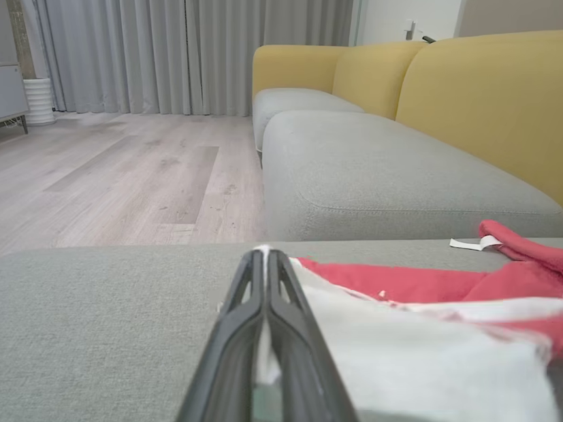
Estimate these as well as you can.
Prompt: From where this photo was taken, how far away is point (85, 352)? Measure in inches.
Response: Approximately 8.6 in.

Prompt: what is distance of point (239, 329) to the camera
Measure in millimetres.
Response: Approximately 75 mm.

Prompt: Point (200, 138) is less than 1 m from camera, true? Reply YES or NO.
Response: NO.

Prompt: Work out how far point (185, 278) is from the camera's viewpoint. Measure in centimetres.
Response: Approximately 31.0 cm.

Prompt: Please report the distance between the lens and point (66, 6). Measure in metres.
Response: Approximately 2.994 m.

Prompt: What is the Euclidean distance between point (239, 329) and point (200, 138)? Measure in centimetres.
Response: Approximately 257.3 cm.

